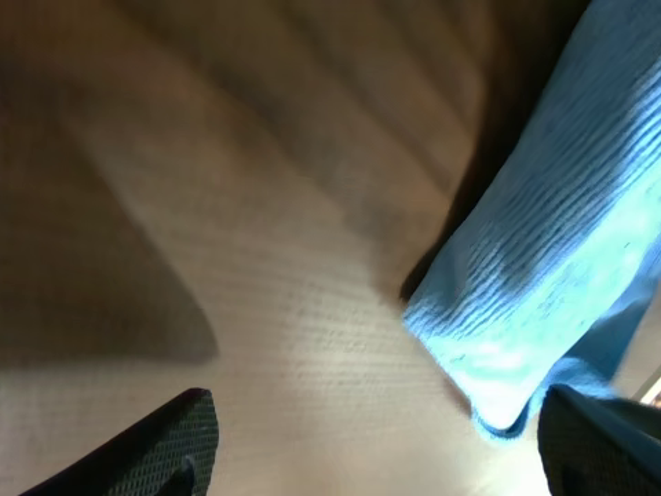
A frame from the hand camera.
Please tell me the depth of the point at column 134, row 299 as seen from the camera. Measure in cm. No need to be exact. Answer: About 9 centimeters.
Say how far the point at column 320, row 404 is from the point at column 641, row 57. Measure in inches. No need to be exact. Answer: 5 inches or so.
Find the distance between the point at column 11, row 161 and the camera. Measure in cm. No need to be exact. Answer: Approximately 7 centimeters.
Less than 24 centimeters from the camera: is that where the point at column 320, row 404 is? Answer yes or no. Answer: yes
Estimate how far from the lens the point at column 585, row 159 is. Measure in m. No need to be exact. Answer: I'd estimate 0.10 meters.
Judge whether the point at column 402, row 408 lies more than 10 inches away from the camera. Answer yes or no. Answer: no
